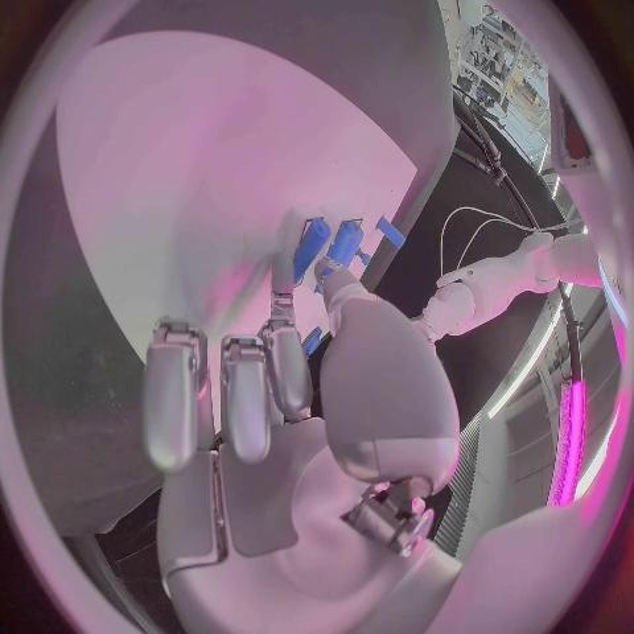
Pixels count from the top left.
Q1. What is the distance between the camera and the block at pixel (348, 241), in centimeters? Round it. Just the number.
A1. 15

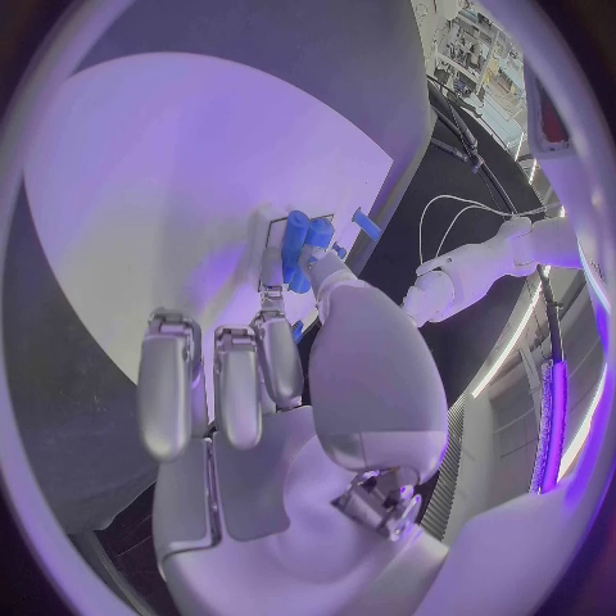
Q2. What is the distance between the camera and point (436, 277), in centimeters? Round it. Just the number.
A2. 30

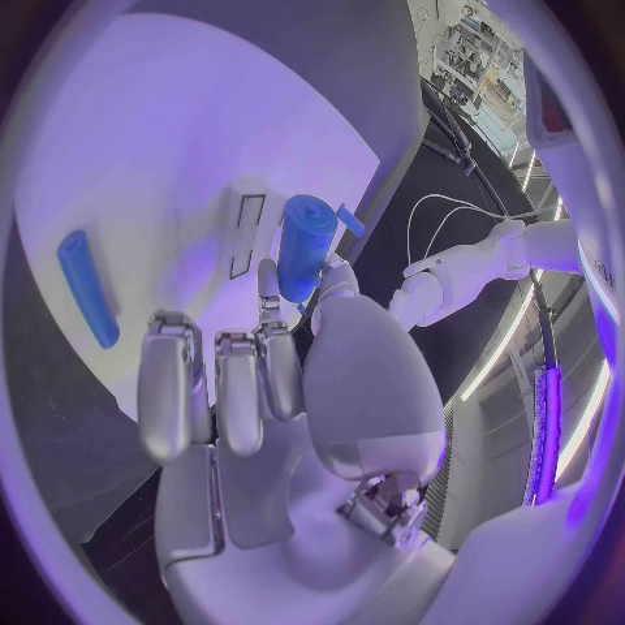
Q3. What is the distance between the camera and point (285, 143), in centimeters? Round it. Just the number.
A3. 10

